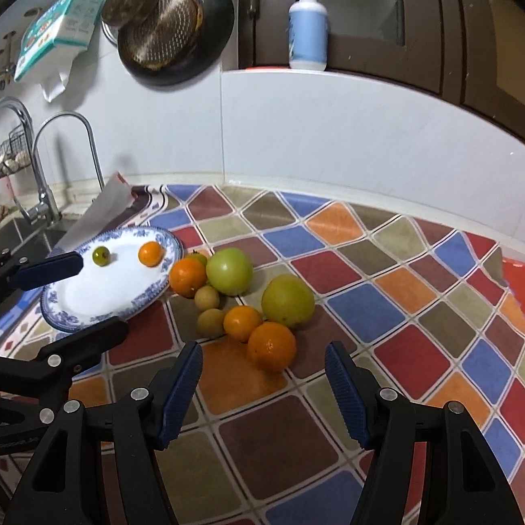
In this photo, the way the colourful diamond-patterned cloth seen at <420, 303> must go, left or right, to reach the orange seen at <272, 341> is left.
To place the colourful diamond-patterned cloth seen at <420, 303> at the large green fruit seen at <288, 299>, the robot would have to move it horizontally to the left in the image.
